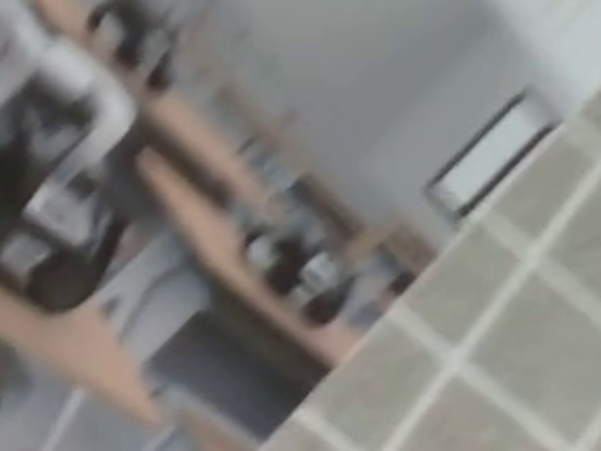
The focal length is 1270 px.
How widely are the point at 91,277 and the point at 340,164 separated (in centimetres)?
7.6

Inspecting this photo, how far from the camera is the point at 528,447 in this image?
0.373 meters

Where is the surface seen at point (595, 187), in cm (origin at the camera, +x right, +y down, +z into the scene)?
(9.0, -1.2, 38.0)

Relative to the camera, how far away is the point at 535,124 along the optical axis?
0.377 meters

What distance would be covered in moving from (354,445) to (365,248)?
57 mm

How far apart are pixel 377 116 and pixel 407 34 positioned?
26 millimetres

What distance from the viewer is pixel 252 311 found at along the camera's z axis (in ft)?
1.176

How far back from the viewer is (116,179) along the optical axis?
1.146 ft

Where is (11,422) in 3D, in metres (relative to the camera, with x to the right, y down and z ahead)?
(-0.075, 0.052, 0.344)

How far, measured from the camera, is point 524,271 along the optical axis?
1.231 ft

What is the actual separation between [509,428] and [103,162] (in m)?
0.140

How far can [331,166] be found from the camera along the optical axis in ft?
1.193

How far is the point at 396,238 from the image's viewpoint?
36.8cm

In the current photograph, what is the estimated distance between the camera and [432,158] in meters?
0.370

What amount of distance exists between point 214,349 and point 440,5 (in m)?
0.119

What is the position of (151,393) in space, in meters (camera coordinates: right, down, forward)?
(-0.040, 0.046, 0.352)

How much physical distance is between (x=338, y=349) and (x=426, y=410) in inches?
1.26

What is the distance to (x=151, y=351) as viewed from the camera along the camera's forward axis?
35.2cm
